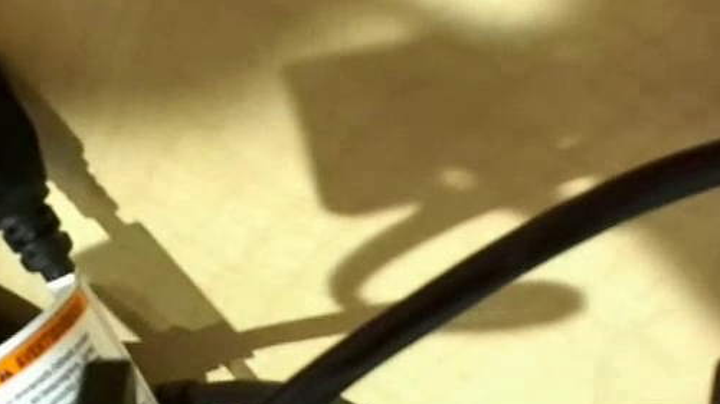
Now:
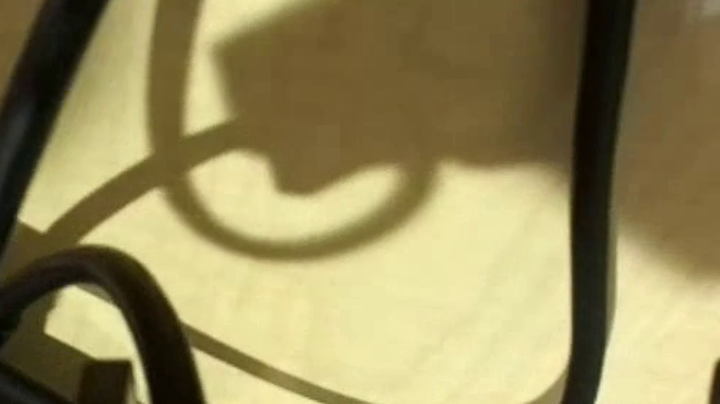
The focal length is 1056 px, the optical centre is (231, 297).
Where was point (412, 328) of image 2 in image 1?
out of view
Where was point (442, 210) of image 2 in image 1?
out of view
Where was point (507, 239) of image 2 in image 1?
out of view
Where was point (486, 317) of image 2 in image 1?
out of view
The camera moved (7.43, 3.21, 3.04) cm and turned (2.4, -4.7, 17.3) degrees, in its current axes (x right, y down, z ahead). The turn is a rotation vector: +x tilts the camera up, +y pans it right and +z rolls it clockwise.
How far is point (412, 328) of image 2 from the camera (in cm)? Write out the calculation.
Match in image 1: out of view, so can't triangulate
Depth by eye ≈ 27.1 cm
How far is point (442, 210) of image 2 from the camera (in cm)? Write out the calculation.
Match in image 1: out of view, so can't triangulate
Depth by eye ≈ 23.5 cm
